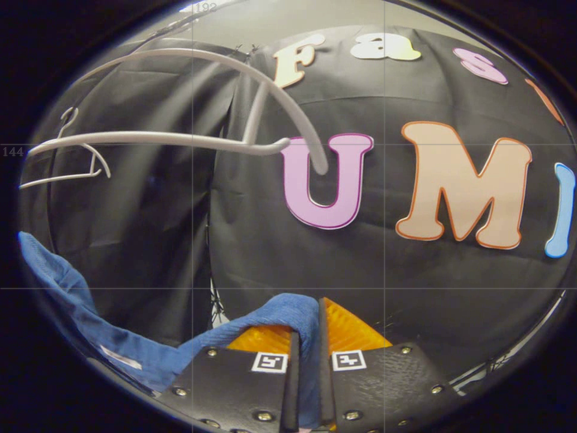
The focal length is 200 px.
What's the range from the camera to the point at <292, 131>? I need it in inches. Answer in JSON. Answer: {"estimate_in": 20.8}
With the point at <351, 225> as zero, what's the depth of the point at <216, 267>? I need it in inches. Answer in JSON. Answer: {"estimate_in": 11.7}
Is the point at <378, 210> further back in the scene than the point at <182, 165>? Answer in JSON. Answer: {"estimate": false}
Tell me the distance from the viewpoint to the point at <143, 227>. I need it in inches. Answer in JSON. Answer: {"estimate_in": 20.3}
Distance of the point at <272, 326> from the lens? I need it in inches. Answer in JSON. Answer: {"estimate_in": 3.7}
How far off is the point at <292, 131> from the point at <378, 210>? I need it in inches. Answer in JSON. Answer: {"estimate_in": 14.2}
